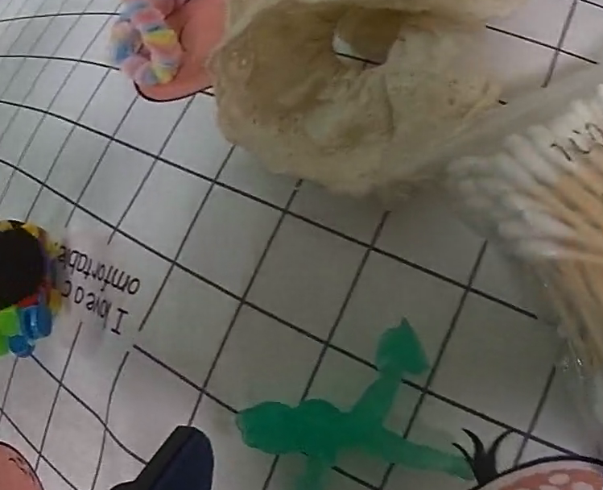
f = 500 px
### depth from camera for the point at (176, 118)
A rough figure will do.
18 centimetres.

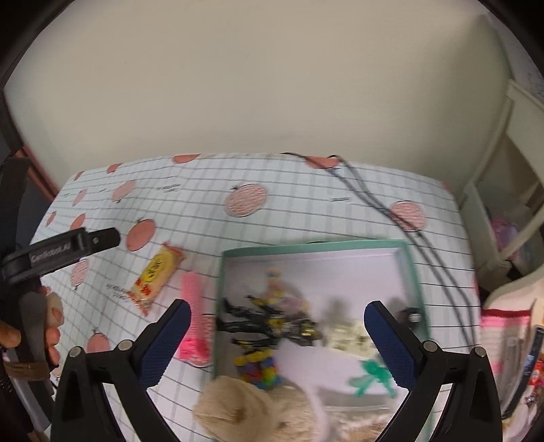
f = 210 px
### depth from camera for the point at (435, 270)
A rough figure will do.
23 centimetres.

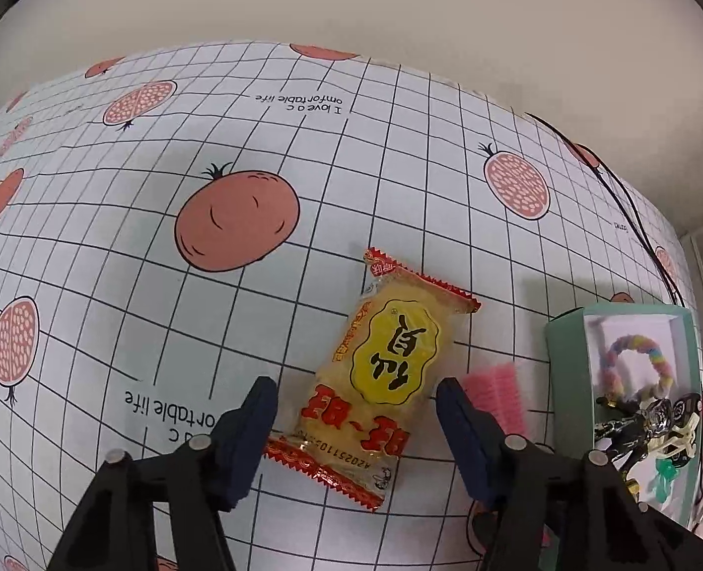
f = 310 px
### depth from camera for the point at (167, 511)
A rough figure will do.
9 centimetres.

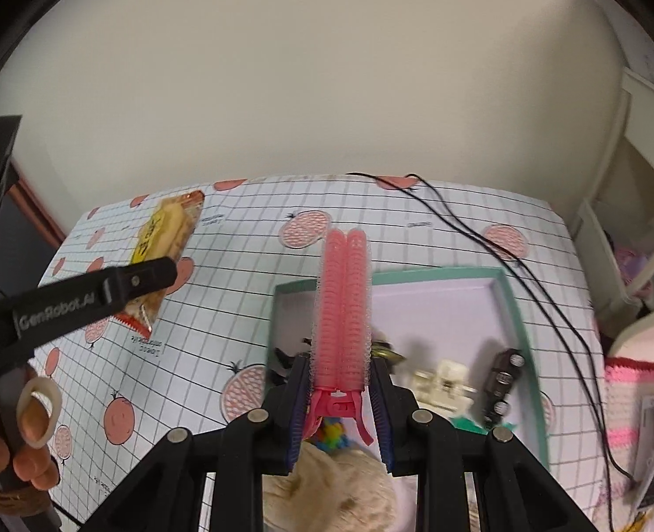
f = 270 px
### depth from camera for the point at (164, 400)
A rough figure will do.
23 centimetres.

